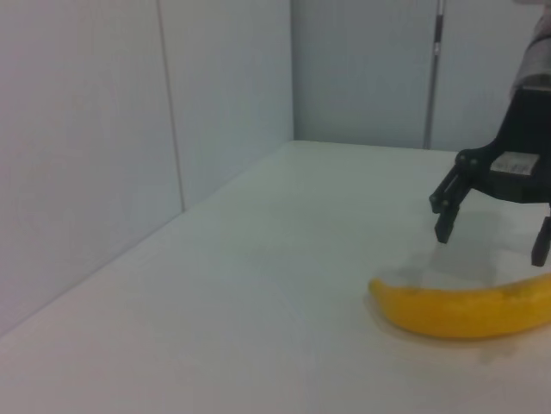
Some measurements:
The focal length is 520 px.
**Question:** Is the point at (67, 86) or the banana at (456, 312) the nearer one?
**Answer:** The banana at (456, 312) is nearer the lens.

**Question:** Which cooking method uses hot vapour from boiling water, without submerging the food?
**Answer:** Steaming

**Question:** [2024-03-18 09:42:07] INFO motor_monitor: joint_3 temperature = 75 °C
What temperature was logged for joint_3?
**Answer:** 75 °C

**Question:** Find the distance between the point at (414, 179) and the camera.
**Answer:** It's about 727 mm away.

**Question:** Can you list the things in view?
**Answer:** A yellow banana, a black gripper, a white surface and pale wall panels.

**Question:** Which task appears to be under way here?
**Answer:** The gripper seems to be reaching to pick up, or having just put down, the object beneath it.

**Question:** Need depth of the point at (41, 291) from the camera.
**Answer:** Approximately 481 mm.

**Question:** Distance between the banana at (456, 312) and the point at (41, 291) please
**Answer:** They're about 358 mm apart.

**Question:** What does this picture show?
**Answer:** A dark robot gripper is held above a yellow, banana-like object on a plain white surface with pale walls around it.

